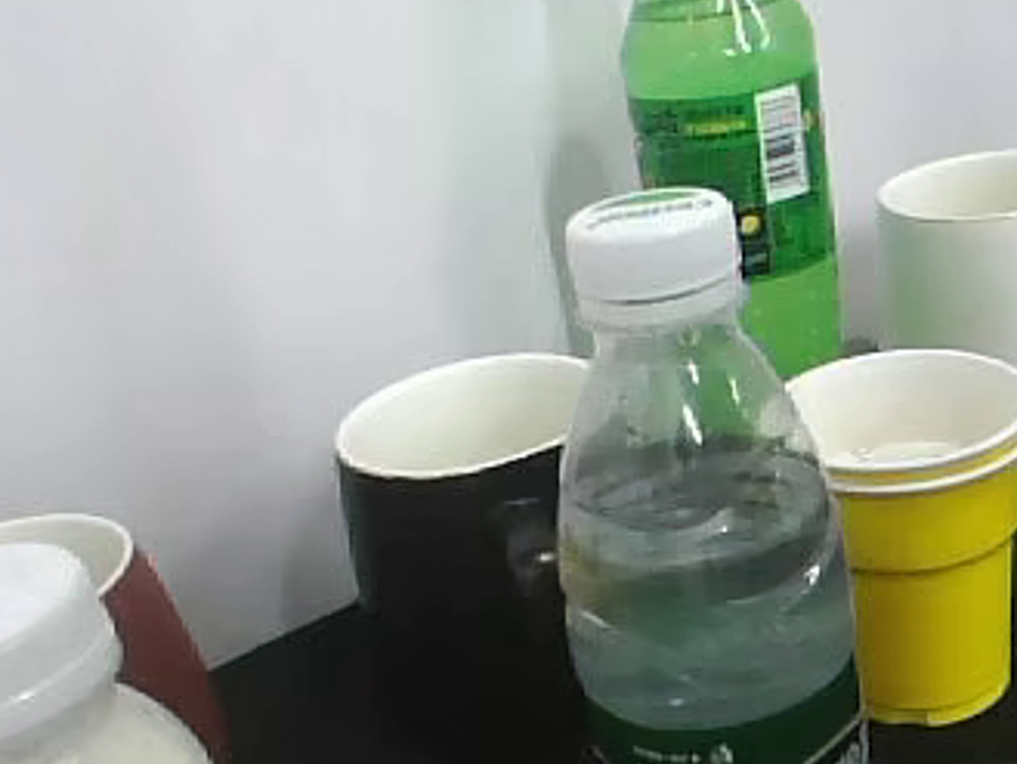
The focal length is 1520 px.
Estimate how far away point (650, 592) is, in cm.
28.5
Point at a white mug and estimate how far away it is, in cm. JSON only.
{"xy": [1003, 267], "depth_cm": 53.1}
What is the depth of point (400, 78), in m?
0.49
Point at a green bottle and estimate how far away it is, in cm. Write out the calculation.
Location: (721, 81)
Edges: (633, 100), (814, 80)
Apparent size = √((814 - 633)² + (100 - 80)²) = 182 px
Actual size ≈ 5.6 cm
Depth = focal length · actual size / apparent size = 1520 · 5.6 / 182 = 46.8 cm
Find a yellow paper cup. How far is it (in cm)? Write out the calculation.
Location: (919, 431)
Edges: (904, 355), (988, 707)
Apparent size = √((988 - 904)² + (707 - 355)²) = 362 px
Actual size ≈ 10.2 cm
Depth = focal length · actual size / apparent size = 1520 · 10.2 / 362 = 42.8 cm
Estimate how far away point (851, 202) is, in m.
0.61
